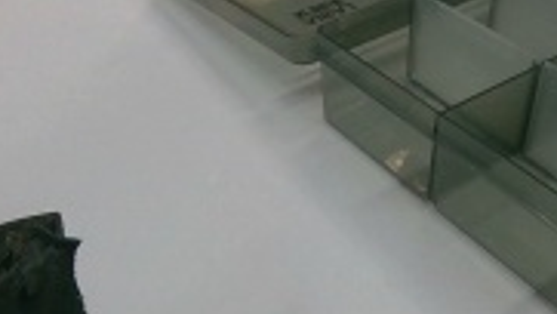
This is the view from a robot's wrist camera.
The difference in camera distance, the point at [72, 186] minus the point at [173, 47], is -68 mm.
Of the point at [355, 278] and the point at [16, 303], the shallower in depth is the point at [16, 303].
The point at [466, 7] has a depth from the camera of 286 mm.
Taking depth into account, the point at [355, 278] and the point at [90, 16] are 206 mm apart.
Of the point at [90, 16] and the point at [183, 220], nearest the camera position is the point at [183, 220].
